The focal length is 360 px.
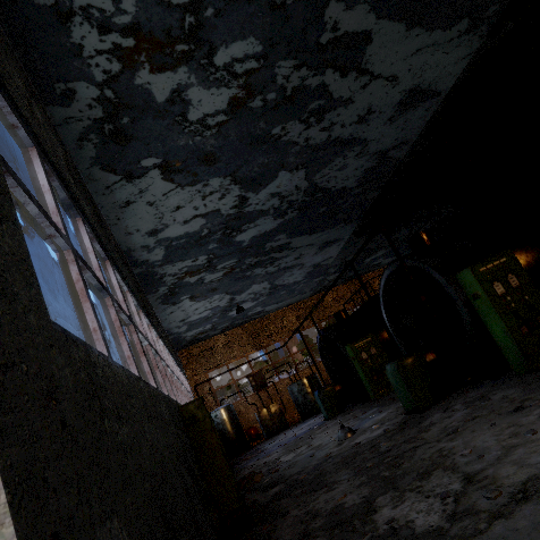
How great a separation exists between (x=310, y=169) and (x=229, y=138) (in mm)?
3045

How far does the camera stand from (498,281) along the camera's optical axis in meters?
7.31

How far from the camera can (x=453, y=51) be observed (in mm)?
8192

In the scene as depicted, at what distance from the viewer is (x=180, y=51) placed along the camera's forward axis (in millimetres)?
5780

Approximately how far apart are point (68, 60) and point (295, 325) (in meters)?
20.2

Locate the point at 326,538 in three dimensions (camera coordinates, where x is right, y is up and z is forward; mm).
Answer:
(710, -3360, 4272)

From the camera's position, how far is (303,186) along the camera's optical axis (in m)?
10.9

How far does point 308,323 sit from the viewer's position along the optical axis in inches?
949

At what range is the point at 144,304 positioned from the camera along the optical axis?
997cm

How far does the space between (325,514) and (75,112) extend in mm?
7078

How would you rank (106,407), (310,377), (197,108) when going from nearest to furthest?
(106,407) → (197,108) → (310,377)

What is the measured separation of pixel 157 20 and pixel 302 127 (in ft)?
12.8

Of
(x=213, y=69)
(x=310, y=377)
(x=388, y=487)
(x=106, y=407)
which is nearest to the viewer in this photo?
(x=106, y=407)

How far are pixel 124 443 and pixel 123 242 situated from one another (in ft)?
26.2

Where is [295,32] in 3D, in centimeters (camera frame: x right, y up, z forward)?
(46, 388, 622)

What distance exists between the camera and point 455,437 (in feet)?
17.6

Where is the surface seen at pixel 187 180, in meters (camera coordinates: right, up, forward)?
(-1.78, 1.95, 8.50)

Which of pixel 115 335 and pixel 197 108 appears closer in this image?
pixel 115 335

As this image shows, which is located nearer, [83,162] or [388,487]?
[388,487]

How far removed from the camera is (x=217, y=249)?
12166 mm

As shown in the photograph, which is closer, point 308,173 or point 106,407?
point 106,407

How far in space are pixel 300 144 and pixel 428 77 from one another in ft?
11.3

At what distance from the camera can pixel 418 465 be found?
198 inches
